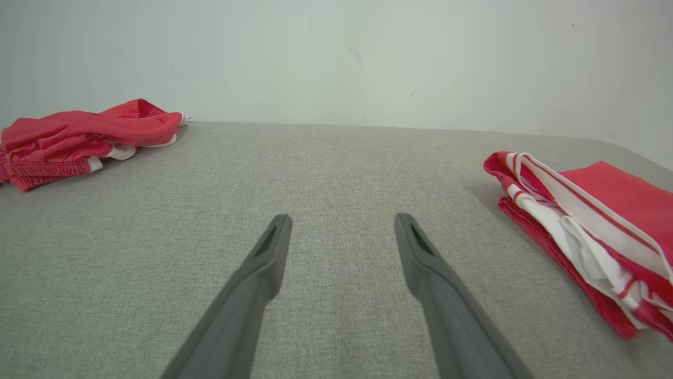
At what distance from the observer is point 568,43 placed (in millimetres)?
647

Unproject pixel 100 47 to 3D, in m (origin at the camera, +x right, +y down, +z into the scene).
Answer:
(-0.535, -0.310, 0.567)

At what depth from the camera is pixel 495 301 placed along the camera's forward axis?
0.178 meters

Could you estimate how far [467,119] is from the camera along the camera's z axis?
29.57 inches

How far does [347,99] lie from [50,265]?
62.7cm

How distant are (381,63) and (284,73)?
0.787ft

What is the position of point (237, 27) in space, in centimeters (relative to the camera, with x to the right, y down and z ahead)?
(-21.6, -34.4, 56.9)

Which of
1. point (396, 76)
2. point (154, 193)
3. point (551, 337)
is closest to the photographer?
point (551, 337)

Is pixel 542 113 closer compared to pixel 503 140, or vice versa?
pixel 503 140

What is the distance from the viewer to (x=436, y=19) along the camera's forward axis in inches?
23.39

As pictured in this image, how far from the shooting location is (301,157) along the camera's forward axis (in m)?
0.313

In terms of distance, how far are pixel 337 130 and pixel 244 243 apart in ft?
0.834

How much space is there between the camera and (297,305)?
0.167m

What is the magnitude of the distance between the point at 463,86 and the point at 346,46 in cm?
33.5

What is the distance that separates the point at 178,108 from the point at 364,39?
0.496m

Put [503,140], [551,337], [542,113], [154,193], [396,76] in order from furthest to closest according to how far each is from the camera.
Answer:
[542,113]
[396,76]
[503,140]
[154,193]
[551,337]

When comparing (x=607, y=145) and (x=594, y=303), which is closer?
(x=594, y=303)

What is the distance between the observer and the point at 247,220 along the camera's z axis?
22.1cm

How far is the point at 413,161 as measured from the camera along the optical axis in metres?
0.317

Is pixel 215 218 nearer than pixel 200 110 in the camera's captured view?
Yes

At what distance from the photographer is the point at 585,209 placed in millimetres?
194

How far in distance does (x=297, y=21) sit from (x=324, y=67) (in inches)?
4.45

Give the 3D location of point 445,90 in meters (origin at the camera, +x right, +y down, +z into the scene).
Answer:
(0.298, -0.248, 0.695)
